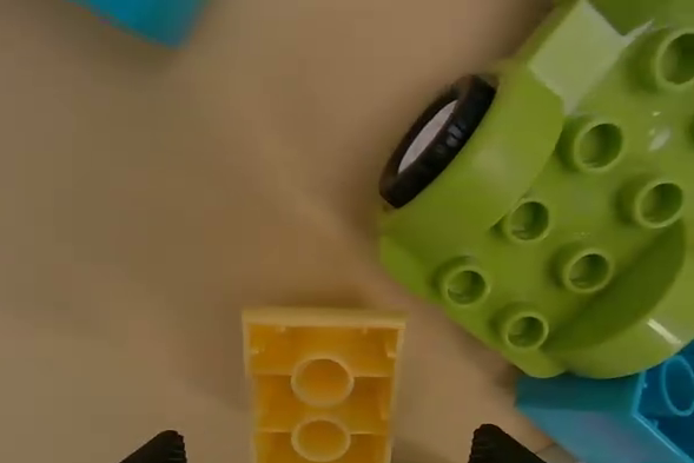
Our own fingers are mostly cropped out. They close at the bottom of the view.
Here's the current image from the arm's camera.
Query: Tell the distance of the fingers tips to the wooden tray at (93, 236). I need it in centimetres.
Result: 7.4
Query: What's the approach distance from the fingertips to the yellow brick at (322, 404)? I need it in centimetres.
Result: 0.9
Query: which direction should the robot hand go, and how much, to face the yellow brick at (322, 404) straight on
I need it in centimetres. Count right and up as positive.
Result: [-0.2, +0.5]
